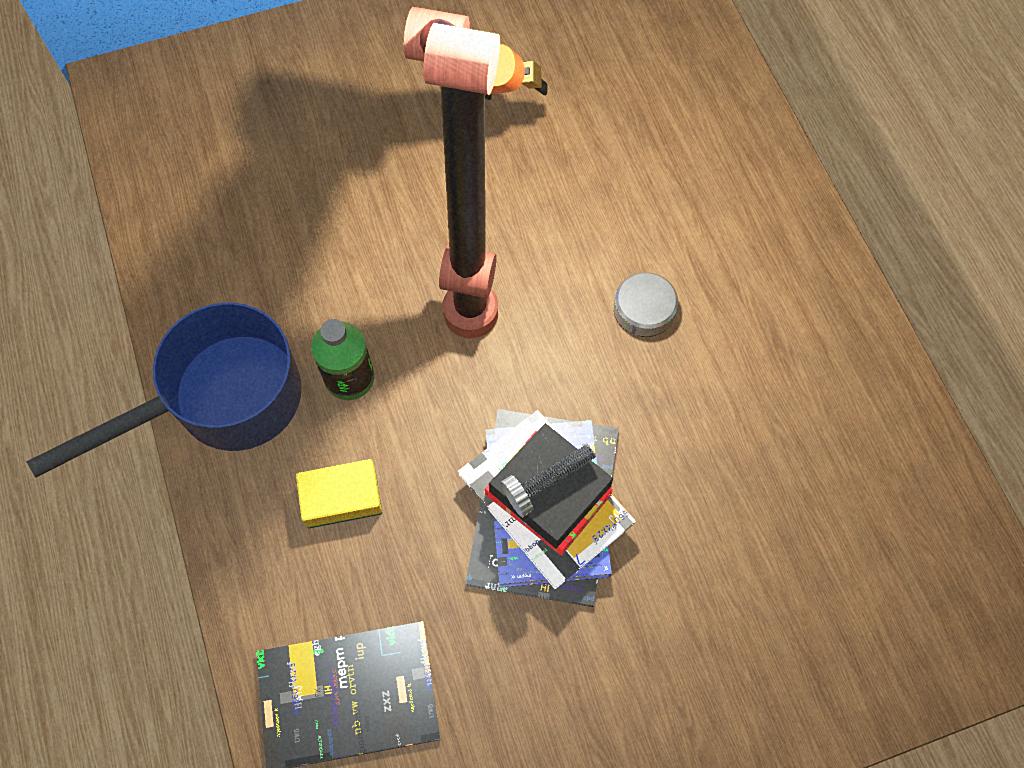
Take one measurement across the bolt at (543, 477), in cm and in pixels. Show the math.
True size ≈ 11.8 cm
Edges: (509, 501), (590, 447)
Apparent size = √((590 − 509)² + (501 − 447)²) = 97 px
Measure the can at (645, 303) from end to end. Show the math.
True size ≈ 9.0 cm
Edges: (637, 335), (653, 273)
Apparent size = √((653 − 637)² + (335 − 273)²) = 64 px
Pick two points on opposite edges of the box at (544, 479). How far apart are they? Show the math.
True size ≈ 11.0 cm
Edges: (515, 454), (585, 515)
Apparent size = √((585 − 515)² + (515 − 454)²) = 93 px
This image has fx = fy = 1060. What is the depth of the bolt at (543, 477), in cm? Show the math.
Depth = focal length × true size / apparent size = 1060 × 11.8 / 97 = 128.9 cm
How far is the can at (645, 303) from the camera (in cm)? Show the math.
Depth = focal length × true size / apparent size = 1060 × 9.0 / 64 = 149.1 cm
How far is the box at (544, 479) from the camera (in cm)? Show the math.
Depth = focal length × true size / apparent size = 1060 × 11.0 / 93 = 125.4 cm
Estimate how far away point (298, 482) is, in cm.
131.9
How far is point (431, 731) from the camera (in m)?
1.24
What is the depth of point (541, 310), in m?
1.46
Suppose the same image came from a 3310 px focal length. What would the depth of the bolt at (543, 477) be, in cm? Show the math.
Depth = focal length × true size / apparent size = 3310 × 11.8 / 97 = 402.7 cm
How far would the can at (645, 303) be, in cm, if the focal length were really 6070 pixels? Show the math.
Depth = focal length × true size / apparent size = 6070 × 9.0 / 64 = 853.6 cm
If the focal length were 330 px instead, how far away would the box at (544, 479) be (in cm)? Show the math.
Depth = focal length × true size / apparent size = 330 × 11.0 / 93 = 39.0 cm
